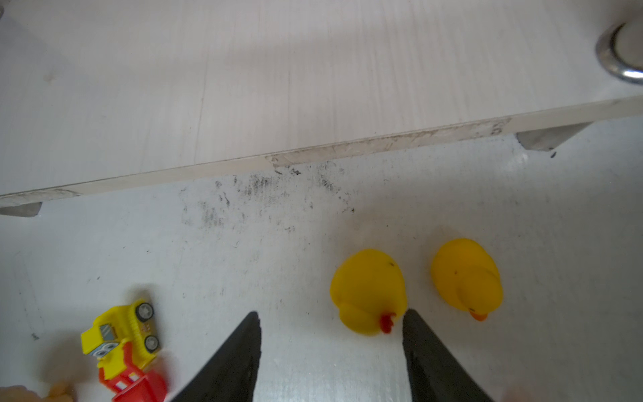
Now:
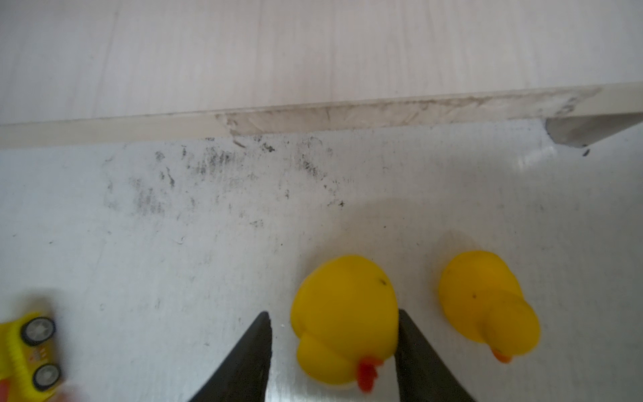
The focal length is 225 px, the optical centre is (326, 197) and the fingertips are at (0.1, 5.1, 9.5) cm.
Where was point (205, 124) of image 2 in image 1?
[258, 162]
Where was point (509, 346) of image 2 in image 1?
[479, 306]
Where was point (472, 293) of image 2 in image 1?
[454, 270]
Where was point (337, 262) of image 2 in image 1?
[358, 254]
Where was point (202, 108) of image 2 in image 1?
[257, 153]
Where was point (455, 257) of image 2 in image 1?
[443, 245]
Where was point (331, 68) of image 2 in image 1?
[333, 121]
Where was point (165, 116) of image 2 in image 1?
[236, 159]
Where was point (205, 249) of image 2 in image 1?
[253, 250]
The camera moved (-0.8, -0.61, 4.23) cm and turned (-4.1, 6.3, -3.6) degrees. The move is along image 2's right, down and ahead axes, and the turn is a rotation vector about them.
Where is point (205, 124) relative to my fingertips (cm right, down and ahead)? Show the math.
Same point in image 1: (258, 162)
Lens distortion: small
Without the rotation = (258, 162) rotated by (4.1, -6.3, 3.6) degrees = (232, 138)
Shift in x = 232 - 205 = 27 px
Pixels from centre = 232 - 326 = -94 px
Depth = (focal length × move right - pixels from centre × move ahead) / shift = (225 × (-0.8) - (-94) × 4.23) / 27 = (-180 - (-397.62)) / 27 = 217.62 / 27 = 8.1 cm
Right of the camera = (x - centre x) × depth / focal length = (205 - 326) × 8.1 / 225 = -4.4 cm
Down from the camera = (y - centre y) × depth / focal length = (124 - 197) × 8.1 / 225 = -2.6 cm
Offset = (right, down, depth) - fingertips = (-4.4, -2.6, 8.1) - (0.1, 5.1, 9.5) = (-4.5, -7.7, -1.4) cm
Between the fingers? no
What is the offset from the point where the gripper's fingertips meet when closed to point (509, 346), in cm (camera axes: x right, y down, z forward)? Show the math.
Same point in image 1: (479, 306)
Lens distortion: small
Without the rotation = (479, 306) rotated by (4.1, -6.3, 3.6) degrees = (435, 288)
Shift in x = 435 - 509 = -74 px
Pixels from centre = 435 - 326 = 109 px
Depth = (focal length × move right - pixels from centre × move ahead) / shift = (225 × (-0.8) - 109 × 4.23) / (-74) = (-180 - 461.07) / (-74) = -641.07 / (-74) = 8.7 cm
Right of the camera ≈ 7.0 cm
Down from the camera ≈ 5.4 cm
Offset = (right, down, depth) - fingertips = (7.0, 5.4, 8.7) - (0.1, 5.1, 9.5) = (6.9, 0.3, -0.8) cm
Between the fingers? no
